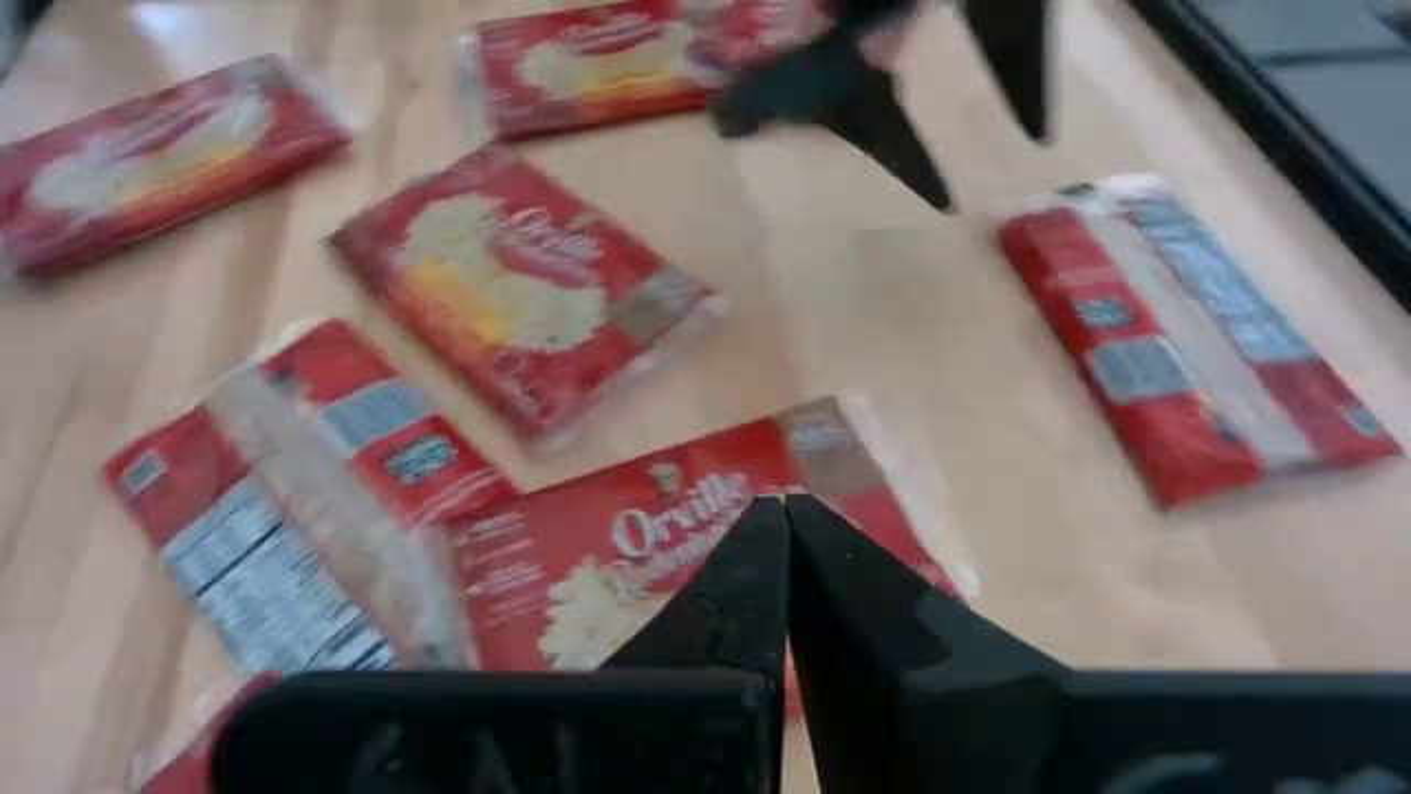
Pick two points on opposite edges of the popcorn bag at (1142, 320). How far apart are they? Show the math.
Actual size ≈ 16.8 cm
Edge pixels: (1034, 199), (1279, 473)
Apparent size = √((1279 - 1034)² + (473 - 199)²) = 368 px
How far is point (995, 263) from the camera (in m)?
0.353
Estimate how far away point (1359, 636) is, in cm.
25.4
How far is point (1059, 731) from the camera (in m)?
0.036
